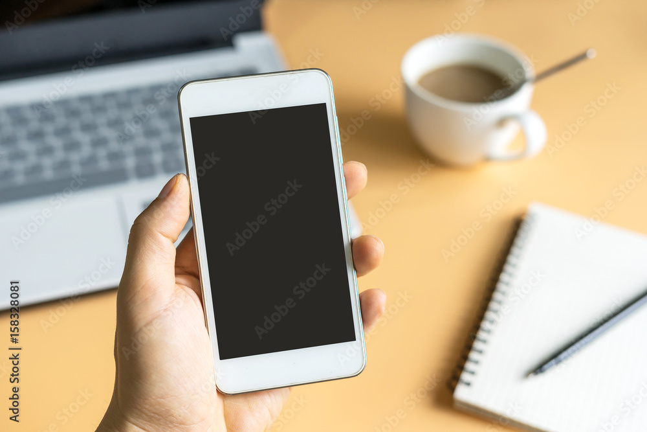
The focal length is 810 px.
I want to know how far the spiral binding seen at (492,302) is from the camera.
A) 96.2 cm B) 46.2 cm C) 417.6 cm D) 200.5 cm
B
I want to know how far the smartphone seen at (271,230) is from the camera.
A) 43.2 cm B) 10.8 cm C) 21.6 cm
A
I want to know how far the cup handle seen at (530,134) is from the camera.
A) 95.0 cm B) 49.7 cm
B
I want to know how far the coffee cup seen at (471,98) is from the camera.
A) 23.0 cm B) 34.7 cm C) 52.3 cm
C
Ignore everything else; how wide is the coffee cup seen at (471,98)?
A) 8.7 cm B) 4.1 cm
A
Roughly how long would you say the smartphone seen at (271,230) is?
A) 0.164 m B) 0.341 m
A
